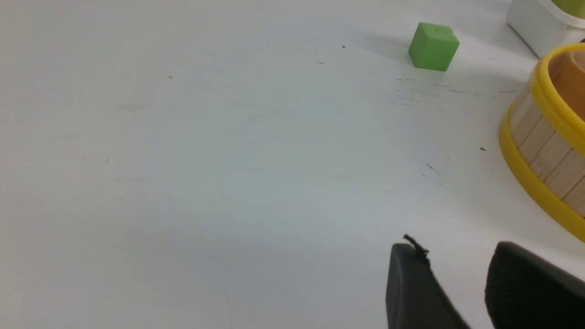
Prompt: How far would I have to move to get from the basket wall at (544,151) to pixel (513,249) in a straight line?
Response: 208 mm.

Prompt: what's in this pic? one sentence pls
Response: A mostly empty pale tabletop with a small green block near the top, a round yellow-rimmed container with ribbed tan sides at the right, part of a white and green item in the top right corner, and black gripper fingers at the bottom.

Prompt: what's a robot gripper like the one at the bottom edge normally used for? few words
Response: grasping and moving objects

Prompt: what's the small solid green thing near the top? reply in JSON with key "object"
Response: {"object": "block"}

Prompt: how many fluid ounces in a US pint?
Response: There are 16 US fluid ounces in a US pint.

